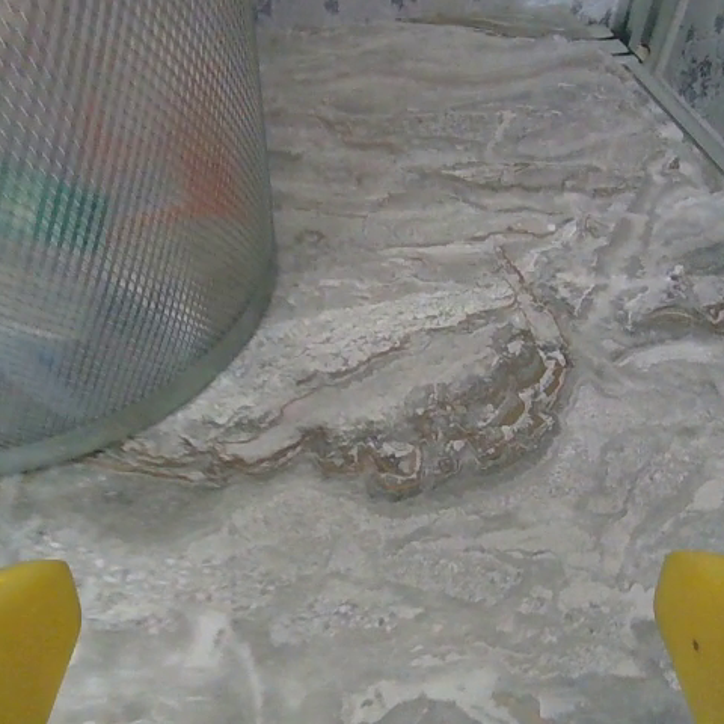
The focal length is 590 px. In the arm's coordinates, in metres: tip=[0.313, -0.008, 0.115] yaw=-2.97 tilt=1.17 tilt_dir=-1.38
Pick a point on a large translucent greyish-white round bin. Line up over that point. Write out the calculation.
Large translucent greyish-white round bin: pixel (76, 248)
Going straight down, the gripper lands at: (383, 716)
Gap right in the picture ≈ -0.087 m
Gap up in the picture ≈ 0.109 m
Picture right, in the arm's axes = (cos(yaw), sin(yaw)) = (cos(-2.97), sin(-2.97)) = (-0.985, -0.171)
Picture up, in the arm's axes = (-sin(yaw), cos(yaw)) = (0.171, -0.985)
Move = gap right × picture right + gap up × picture up = -0.087 × (-0.985, -0.171) + 0.109 × (0.171, -0.985) = (0.104, -0.092) m
Goal = tip + move = (0.313, -0.008) + (0.104, -0.092) = (0.417, -0.100) m
Length of the move = √(0.104² + (-0.092)²) = 0.139 m
Lined up before moving (within 0.02 m)? 0.139 ≥ 0.02, so no
